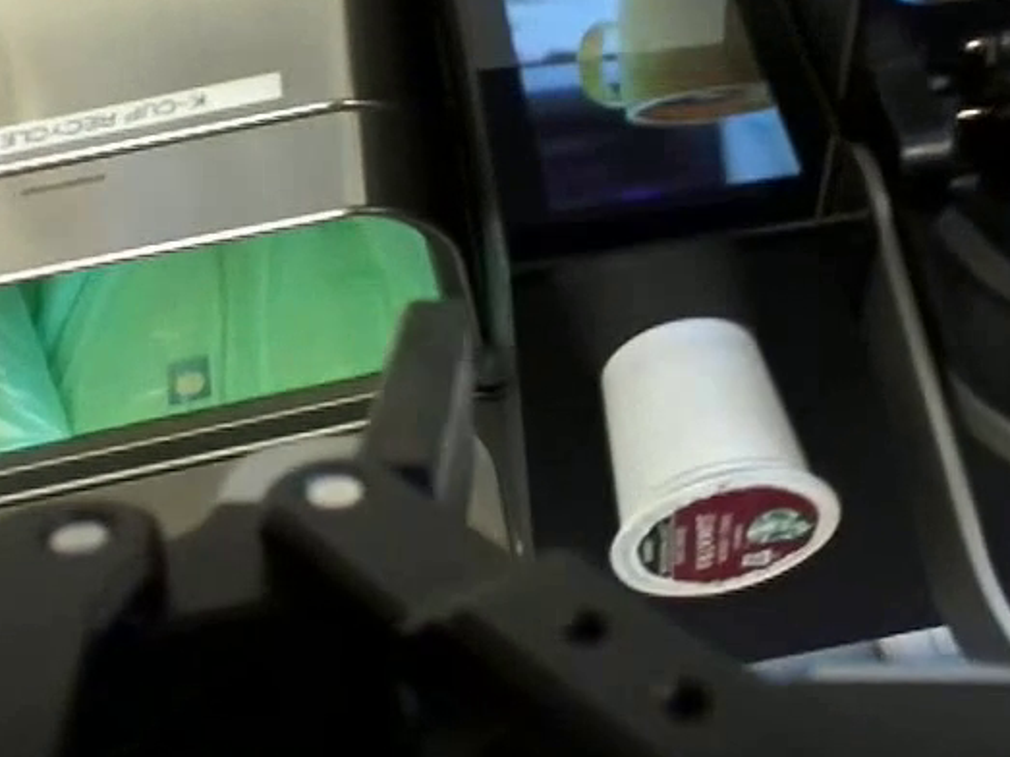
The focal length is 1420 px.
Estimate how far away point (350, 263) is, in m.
0.56
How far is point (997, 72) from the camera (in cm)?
31.8
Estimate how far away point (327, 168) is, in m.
0.45
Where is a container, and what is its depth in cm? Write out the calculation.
Position in the image: (705, 420)
Edge pixels: (715, 318), (727, 594)
Size in the image = sqrt((727 - 715)**2 + (594 - 318)**2) = 276 px
True size ~ 6.2 cm
Distance = focal length * true size / size in the image = 1420 * 6.2 / 276 = 31.9 cm
